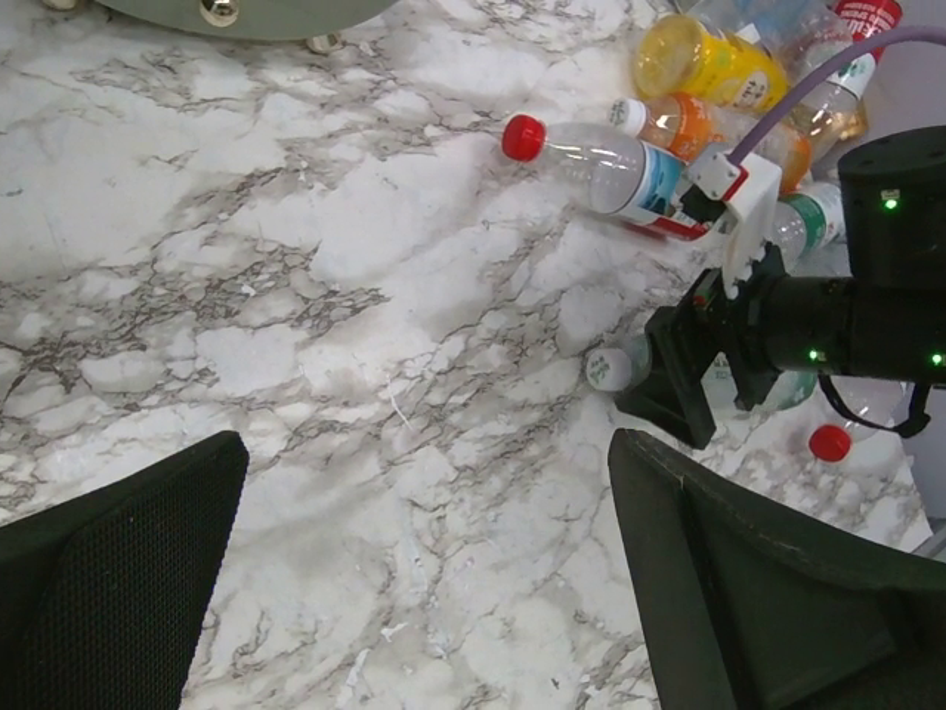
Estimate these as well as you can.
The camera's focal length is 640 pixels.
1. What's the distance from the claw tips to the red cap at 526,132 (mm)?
Looks like 360 millimetres.
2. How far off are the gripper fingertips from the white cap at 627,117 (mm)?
Around 446 millimetres to the white cap at 627,117.
